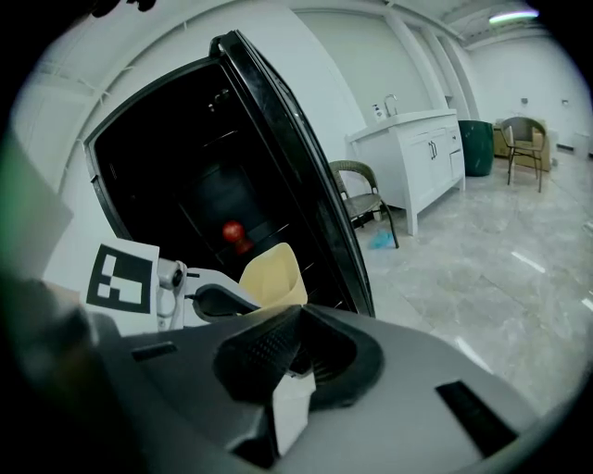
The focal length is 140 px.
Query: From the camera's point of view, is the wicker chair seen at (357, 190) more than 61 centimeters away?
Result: yes
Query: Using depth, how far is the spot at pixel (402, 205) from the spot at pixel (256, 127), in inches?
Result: approx. 40.3 inches
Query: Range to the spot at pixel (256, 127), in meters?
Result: approx. 0.218 meters
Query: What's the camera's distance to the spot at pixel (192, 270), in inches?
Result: approx. 5.8 inches
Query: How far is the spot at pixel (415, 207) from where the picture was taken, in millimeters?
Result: approx. 769 millimeters
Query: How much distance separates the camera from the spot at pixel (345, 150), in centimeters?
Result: approx. 97.3 centimeters
